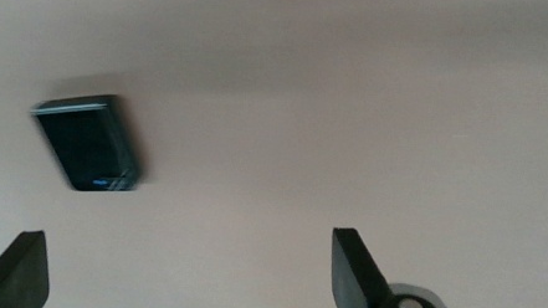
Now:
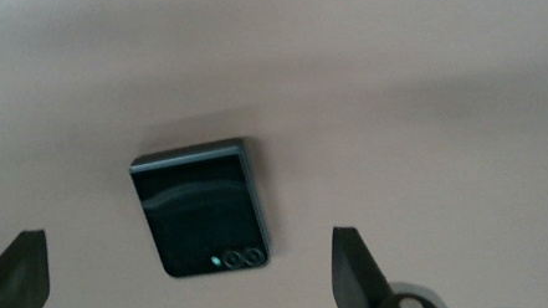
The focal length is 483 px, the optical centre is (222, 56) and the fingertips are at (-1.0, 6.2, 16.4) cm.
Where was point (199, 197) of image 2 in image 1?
[80, 137]
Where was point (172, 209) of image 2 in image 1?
[65, 143]
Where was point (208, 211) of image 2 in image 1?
[87, 148]
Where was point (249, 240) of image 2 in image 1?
[116, 171]
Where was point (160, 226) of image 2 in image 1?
[60, 155]
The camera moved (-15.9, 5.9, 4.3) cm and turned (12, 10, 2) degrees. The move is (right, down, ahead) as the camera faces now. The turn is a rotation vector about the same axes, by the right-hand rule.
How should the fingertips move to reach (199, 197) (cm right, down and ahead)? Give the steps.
In image 1: (80, 137)
Lens distortion: small
Corrected for the turn = (80, 137) rotated by (-12, -10, -2) degrees = (-25, 264)
Disparity in x = -25 - 199 = -224 px
Pixels from centre = -25 - 222 = -247 px
Depth = (focal length * move right - pixels from centre * move ahead) / disparity = (483 * (-15.9) - (-247) * 4.3) / (-224) = (-7679.7 - (-1062.1)) / (-224) = -6617.6 / (-224) = 29.5 cm
Right of the camera = (x - centre x) * depth / focal length = (199 - 222) * 29.5 / 483 = -1.4 cm
Down from the camera = (y - centre y) * depth / focal length = (197 - 56) * 29.5 / 483 = 8.6 cm
From the fingertips = (right, down, depth) - fingertips = (-1.4, 8.6, 29.5) - (-1.0, 6.2, 16.4) = (-0.4, 2.4, 13.1) cm
If I closed now, would that point be between the fingertips? no
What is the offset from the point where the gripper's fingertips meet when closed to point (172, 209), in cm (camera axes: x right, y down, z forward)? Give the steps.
In image 1: (65, 143)
Lens distortion: small
Corrected for the turn = (65, 143) rotated by (-12, -10, -2) degrees = (-44, 273)
Disparity in x = -44 - 172 = -216 px
Pixels from centre = -44 - 222 = -266 px
Depth = (focal length * move right - pixels from centre * move ahead) / disparity = (483 * (-15.9) - (-266) * 4.3) / (-216) = (-7679.7 - (-1143.8)) / (-216) = -6535.9 / (-216) = 30.3 cm
Right of the camera = (x - centre x) * depth / focal length = (172 - 222) * 30.3 / 483 = -3.1 cm
Down from the camera = (y - centre y) * depth / focal length = (209 - 56) * 30.3 / 483 = 9.6 cm
From the fingertips = (right, down, depth) - fingertips = (-3.1, 9.6, 30.3) - (-1.0, 6.2, 16.4) = (-2.1, 3.4, 13.9) cm
If I closed now, would that point be between the fingertips? no
